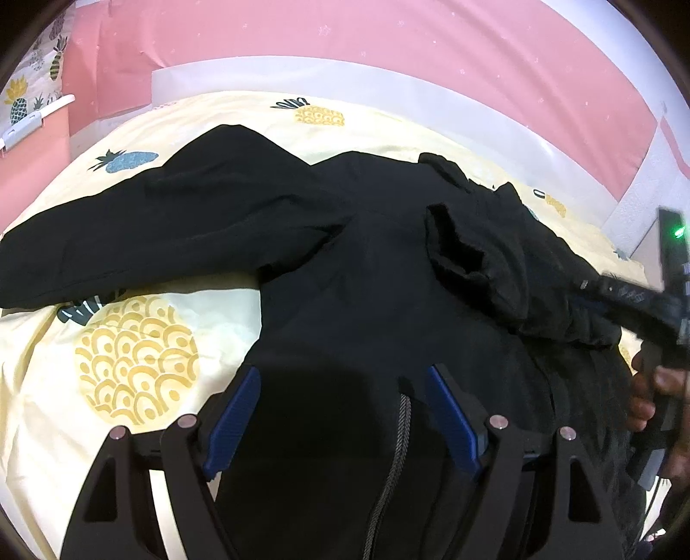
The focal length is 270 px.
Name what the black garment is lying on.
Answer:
a pineapple-print sheet
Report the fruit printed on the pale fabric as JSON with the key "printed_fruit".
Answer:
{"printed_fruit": "pineapple"}
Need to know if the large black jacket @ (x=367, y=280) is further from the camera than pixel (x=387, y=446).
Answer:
yes
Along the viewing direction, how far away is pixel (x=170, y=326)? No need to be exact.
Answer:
~7 inches
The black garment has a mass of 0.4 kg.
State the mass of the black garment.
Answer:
0.4 kg
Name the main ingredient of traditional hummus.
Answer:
chickpeas
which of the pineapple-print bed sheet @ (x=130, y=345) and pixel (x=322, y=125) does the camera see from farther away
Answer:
pixel (x=322, y=125)
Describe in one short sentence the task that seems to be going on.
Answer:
Someone seems to be folding a black garment using hand-held grippers.
